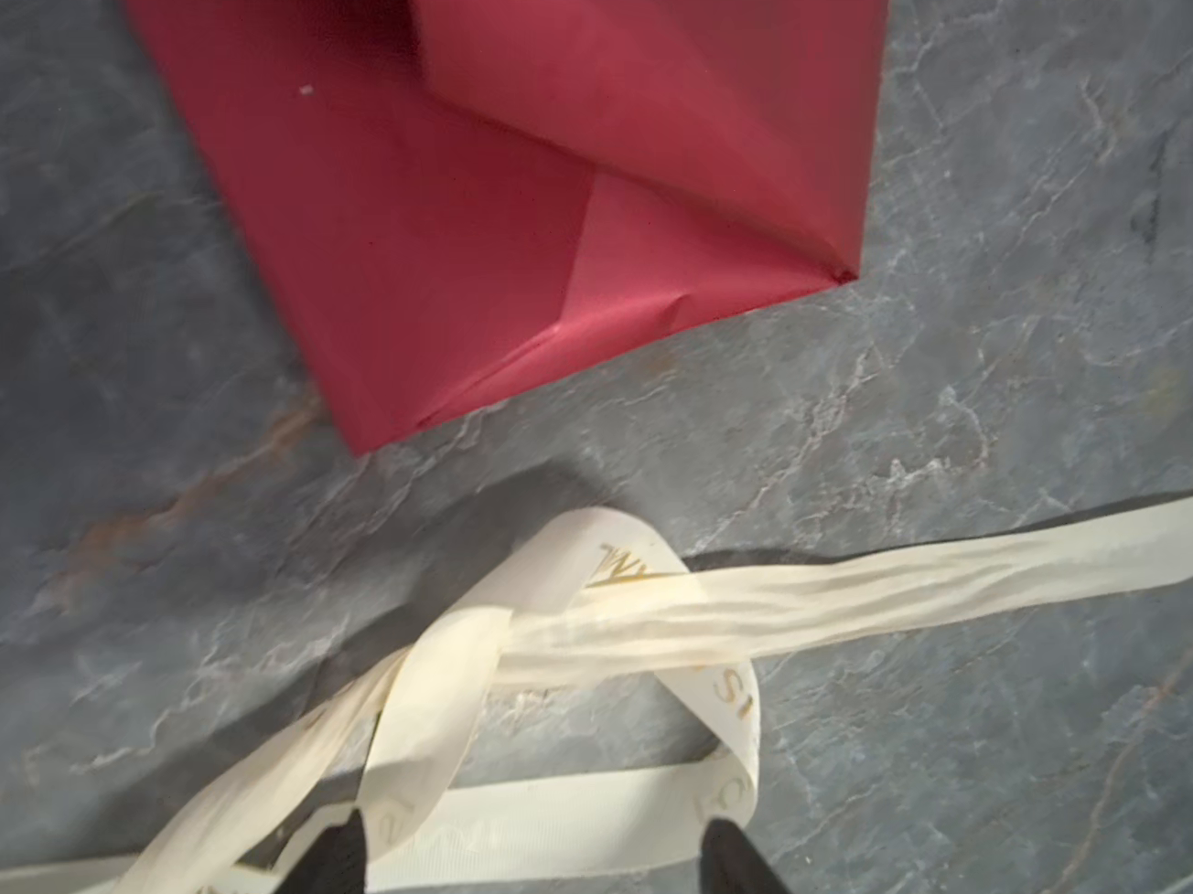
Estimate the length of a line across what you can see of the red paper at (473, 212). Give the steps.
Physical span ≈ 13.7 cm
Opposite edges: (231, 212), (863, 212)
Span in pixels = 863 - 231 = 632 px
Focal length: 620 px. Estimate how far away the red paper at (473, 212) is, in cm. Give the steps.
Distance from the camera = focal length × physical span / span in pixels = 620 × 13.7 / 632 = 13.4 cm
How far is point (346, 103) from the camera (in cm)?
11.6
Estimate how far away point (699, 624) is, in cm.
16.8
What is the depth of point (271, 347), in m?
0.139
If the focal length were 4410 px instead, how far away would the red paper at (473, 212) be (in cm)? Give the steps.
Distance from the camera = focal length × physical span / span in pixels = 4410 × 13.7 / 632 = 95.6 cm
